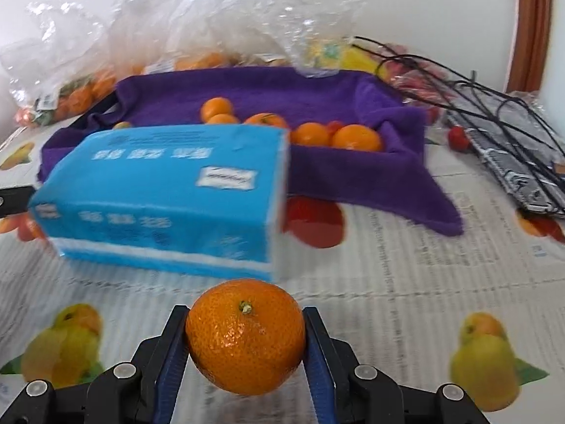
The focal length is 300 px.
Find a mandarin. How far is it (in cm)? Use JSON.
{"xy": [246, 336], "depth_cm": 9.0}
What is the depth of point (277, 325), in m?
0.09
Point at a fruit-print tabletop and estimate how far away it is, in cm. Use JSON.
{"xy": [411, 296], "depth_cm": 15.4}
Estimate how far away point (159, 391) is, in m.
0.07
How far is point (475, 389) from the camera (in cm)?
10.9
